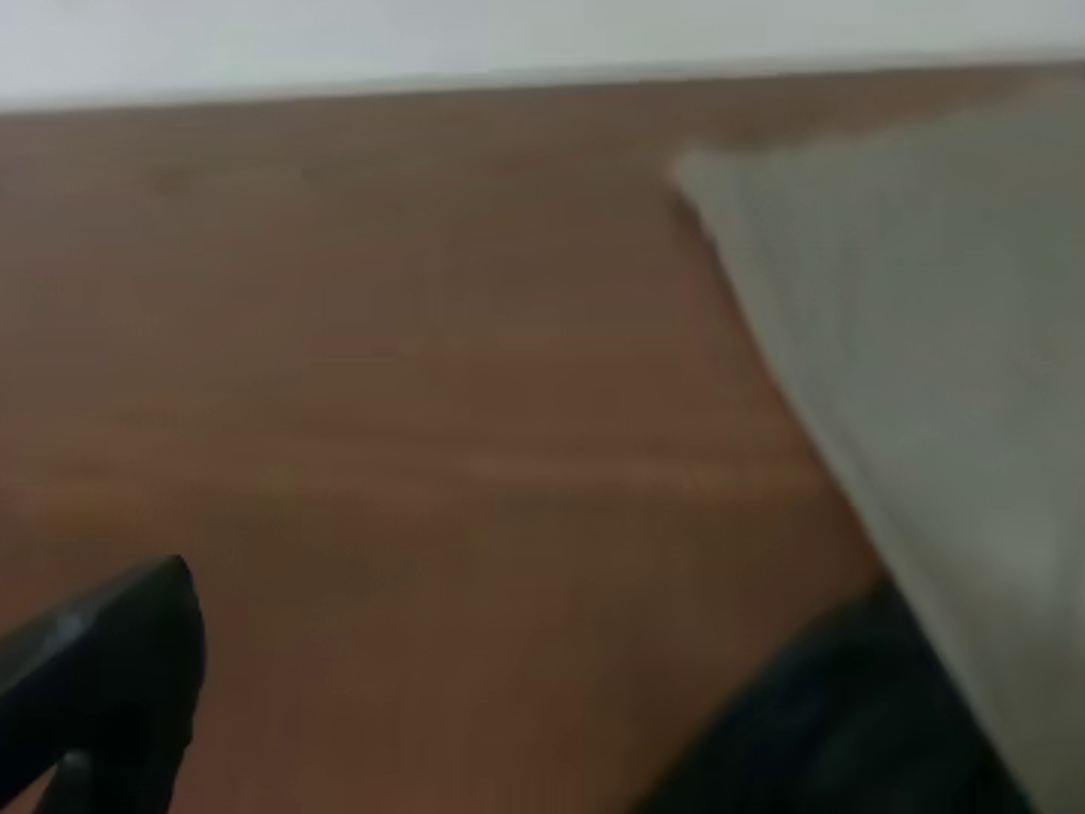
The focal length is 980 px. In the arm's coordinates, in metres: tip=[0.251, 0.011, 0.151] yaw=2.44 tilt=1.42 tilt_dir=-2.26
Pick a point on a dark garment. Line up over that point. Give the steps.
Dark garment: at (845, 740)
Going straight down, the gripper lands: below the picture
Gap right in the picture ≈ 0.030 m
Gap up in the picture ≈ 0.083 m
Picture right, in the arm's axes = (cos(yaw), sin(yaw)) = (cos(2.44), sin(2.44)) = (-0.764, 0.645)
Picture up, in the arm's axes = (-sin(yaw), cos(yaw)) = (-0.645, -0.764)
Move = gap right · picture right + gap up · picture up = 0.030 · (-0.764, 0.645) + 0.083 · (-0.645, -0.764) = (-0.076, -0.044) m
New position = tip + move = (0.251, 0.011) + (-0.076, -0.044) = (0.175, -0.033) m
Length of the move = √((-0.076)² + (-0.044)²) = 0.088 m
Lined up already (within 0.02 m)? 0.088 ≥ 0.02, so no
